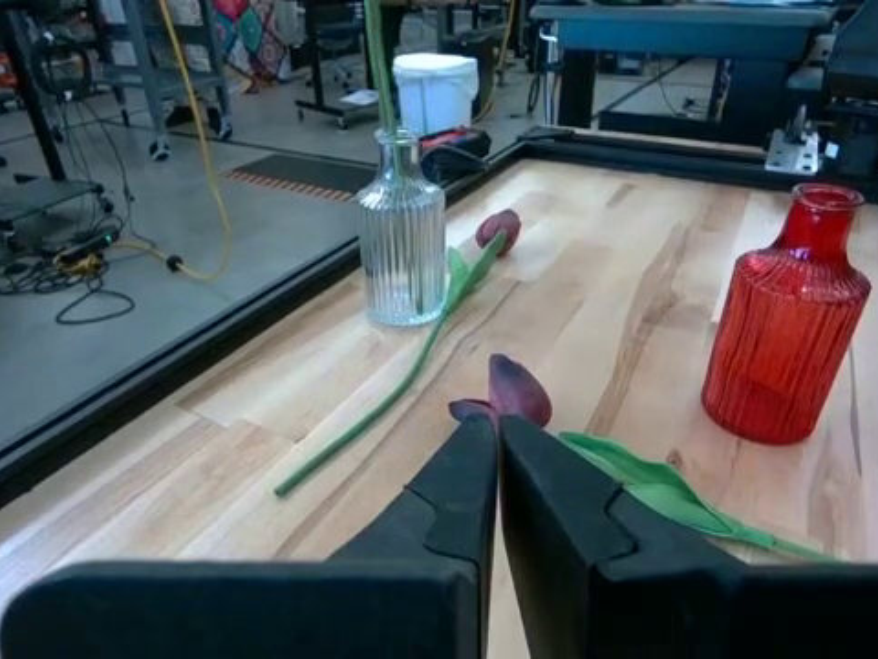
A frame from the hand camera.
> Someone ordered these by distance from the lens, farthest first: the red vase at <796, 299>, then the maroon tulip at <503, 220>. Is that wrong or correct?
Wrong.
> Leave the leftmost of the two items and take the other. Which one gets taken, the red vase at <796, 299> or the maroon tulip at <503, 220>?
The red vase.
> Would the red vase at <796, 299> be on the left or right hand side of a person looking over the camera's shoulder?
Right.
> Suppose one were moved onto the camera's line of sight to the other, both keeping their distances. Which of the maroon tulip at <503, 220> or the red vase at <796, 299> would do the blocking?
The red vase.
